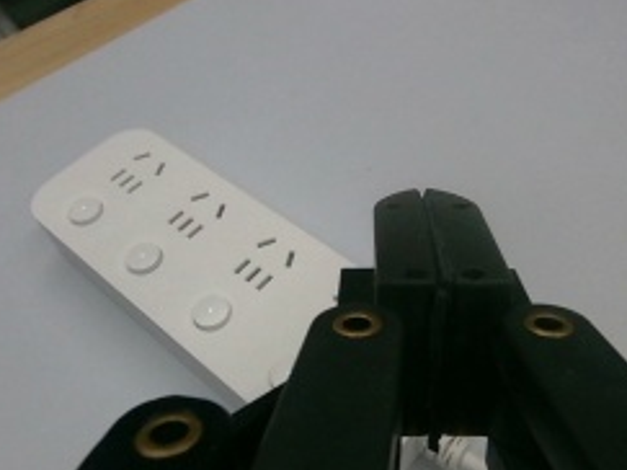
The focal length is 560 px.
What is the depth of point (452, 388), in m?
0.089
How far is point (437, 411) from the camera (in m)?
0.090
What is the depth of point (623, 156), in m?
0.293
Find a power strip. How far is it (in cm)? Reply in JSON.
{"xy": [179, 256], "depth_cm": 23.4}
